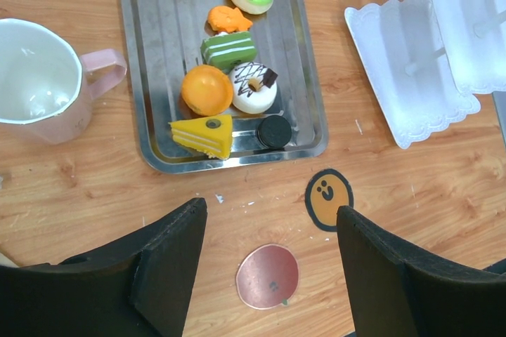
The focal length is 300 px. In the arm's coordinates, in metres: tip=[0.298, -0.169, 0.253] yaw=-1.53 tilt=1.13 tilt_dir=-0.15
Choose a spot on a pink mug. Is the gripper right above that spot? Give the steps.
Pink mug: at (32, 70)
Where the gripper would land: (196, 225)
Gap right in the picture ≈ -0.174 m
Gap up in the picture ≈ 0.138 m
Picture right, in the arm's axes = (cos(yaw), sin(yaw)) = (cos(-1.53), sin(-1.53)) = (0.041, -0.999)
Picture up, in the arm's axes = (-sin(yaw), cos(yaw)) = (0.999, 0.041)
Move = gap right × picture right + gap up × picture up = -0.174 × (0.041, -0.999) + 0.138 × (0.999, 0.041) = (0.131, 0.179) m
New position = tip + move = (0.298, -0.169) + (0.131, 0.179) = (0.429, 0.010) m
Length of the move = √(0.131² + 0.179²) = 0.222 m
Lined up (within 0.02 m)? 0.222 ≥ 0.02, so no
